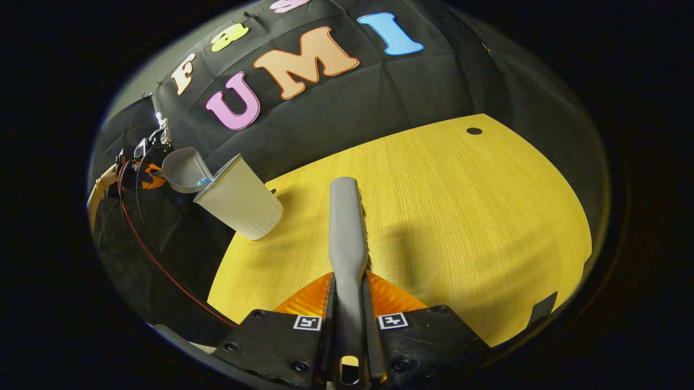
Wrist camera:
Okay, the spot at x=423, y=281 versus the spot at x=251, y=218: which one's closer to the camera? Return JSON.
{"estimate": "spot at x=423, y=281"}

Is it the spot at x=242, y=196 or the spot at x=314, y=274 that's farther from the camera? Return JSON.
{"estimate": "spot at x=242, y=196"}

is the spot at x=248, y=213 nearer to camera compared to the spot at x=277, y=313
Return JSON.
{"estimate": false}

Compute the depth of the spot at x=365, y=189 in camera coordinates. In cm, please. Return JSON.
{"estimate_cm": 36.5}

